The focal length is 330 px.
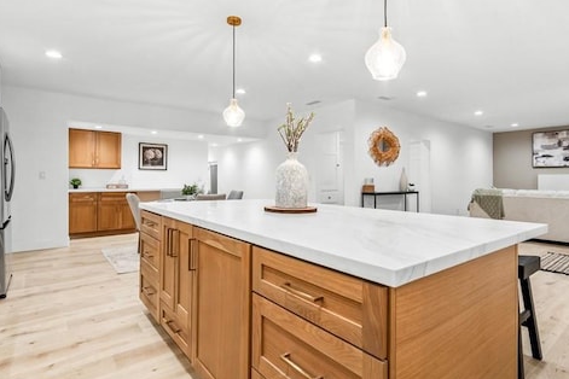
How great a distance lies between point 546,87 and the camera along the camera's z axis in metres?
4.58

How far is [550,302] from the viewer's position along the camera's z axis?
8.91 feet

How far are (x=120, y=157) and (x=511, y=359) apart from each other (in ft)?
24.4

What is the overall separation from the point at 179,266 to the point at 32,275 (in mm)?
2881

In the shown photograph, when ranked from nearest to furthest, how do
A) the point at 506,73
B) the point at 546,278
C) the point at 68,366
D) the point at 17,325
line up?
1. the point at 68,366
2. the point at 17,325
3. the point at 546,278
4. the point at 506,73

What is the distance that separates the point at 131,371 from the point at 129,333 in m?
0.49

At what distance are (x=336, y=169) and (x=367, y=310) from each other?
22.5 feet

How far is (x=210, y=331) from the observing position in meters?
1.53

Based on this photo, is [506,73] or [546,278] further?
[506,73]

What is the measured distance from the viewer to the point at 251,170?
814cm

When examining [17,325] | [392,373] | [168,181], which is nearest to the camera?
[392,373]

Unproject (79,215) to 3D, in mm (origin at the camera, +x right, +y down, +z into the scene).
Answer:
(-3652, 450, 6236)

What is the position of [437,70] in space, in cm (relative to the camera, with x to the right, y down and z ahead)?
(192, -148, 397)

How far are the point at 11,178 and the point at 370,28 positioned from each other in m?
3.62

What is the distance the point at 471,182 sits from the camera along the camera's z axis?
27.4ft

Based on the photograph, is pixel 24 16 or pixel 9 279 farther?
pixel 9 279

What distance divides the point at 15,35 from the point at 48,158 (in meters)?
2.36

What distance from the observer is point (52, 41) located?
3324 millimetres

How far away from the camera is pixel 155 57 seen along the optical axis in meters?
3.72

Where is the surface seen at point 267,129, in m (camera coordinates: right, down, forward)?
(-0.35, -1.36, 7.47)

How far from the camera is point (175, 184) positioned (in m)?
8.10

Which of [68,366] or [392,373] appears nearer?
[392,373]

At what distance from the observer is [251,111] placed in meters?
6.52
